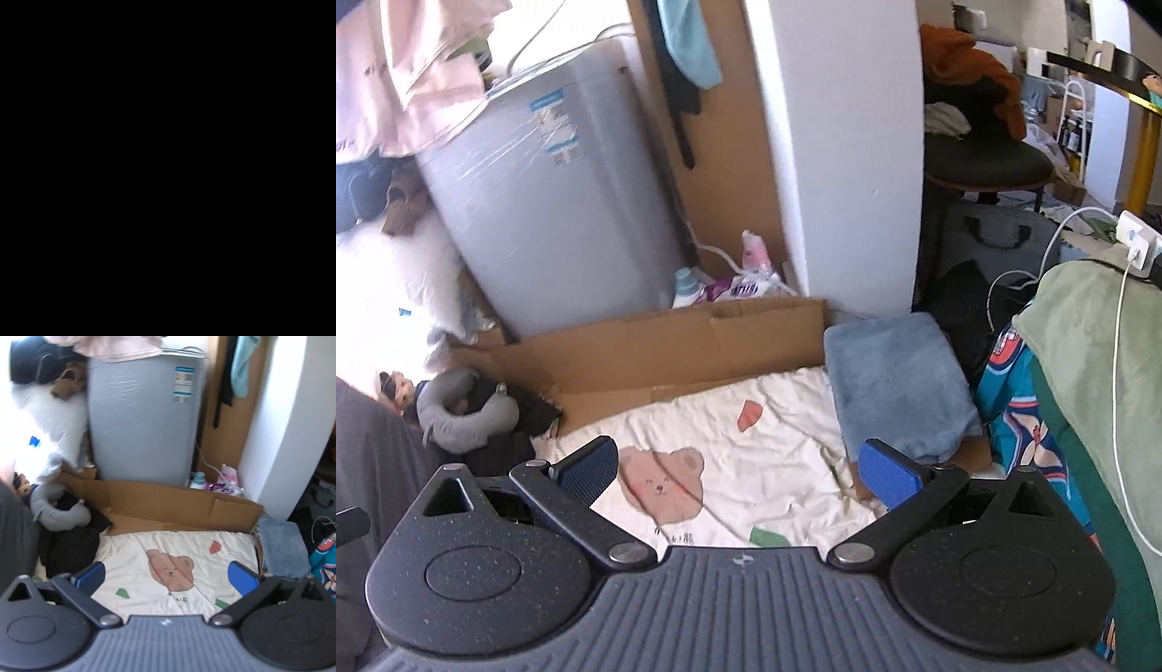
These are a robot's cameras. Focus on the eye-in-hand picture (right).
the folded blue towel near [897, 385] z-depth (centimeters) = 65.8
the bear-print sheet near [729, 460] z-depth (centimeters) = 78.9
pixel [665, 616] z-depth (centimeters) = 4.2
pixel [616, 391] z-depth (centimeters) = 101.3
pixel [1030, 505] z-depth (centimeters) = 6.7
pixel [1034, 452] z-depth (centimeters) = 46.6
